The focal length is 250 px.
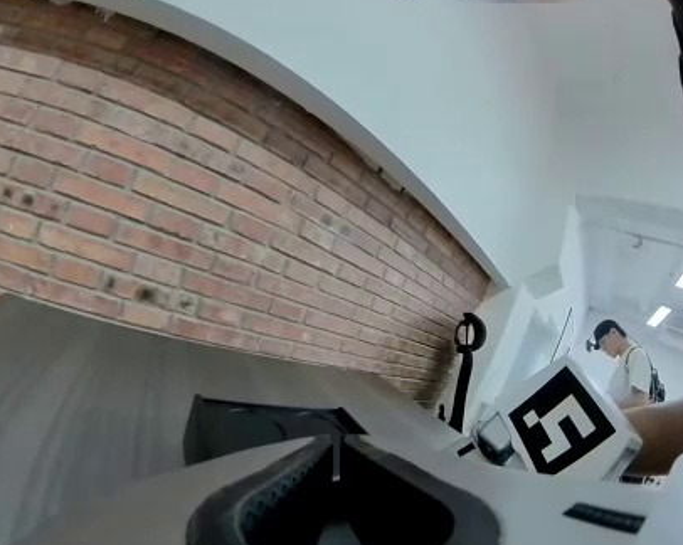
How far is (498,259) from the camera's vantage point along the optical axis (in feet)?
3.766

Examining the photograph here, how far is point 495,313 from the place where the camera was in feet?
4.311

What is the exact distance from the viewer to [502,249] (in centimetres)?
115.1

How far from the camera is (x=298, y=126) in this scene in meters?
0.659

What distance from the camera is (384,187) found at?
858 millimetres

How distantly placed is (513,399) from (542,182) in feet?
5.872

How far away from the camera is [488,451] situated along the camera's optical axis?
0.133 meters

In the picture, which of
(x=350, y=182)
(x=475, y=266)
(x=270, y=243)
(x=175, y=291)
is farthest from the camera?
(x=475, y=266)

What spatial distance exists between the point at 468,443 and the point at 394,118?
0.752m

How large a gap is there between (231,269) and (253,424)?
1.432ft

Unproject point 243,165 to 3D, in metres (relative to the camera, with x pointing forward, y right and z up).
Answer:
(0.598, -0.240, 0.271)

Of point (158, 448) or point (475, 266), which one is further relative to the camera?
point (475, 266)

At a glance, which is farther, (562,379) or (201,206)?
(201,206)

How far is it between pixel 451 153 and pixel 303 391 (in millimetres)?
880

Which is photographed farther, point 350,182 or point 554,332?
point 554,332

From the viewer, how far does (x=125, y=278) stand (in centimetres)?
47.7

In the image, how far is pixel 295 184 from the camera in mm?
682

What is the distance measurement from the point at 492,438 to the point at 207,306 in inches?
25.21

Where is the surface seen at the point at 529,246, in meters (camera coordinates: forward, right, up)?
(1.287, 1.068, 0.178)

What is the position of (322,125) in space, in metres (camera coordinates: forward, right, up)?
(0.694, -0.053, 0.424)

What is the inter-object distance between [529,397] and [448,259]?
1082 millimetres

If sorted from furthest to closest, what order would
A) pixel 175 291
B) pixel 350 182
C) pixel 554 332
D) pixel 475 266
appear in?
pixel 554 332 → pixel 475 266 → pixel 350 182 → pixel 175 291

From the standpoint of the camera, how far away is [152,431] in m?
0.250
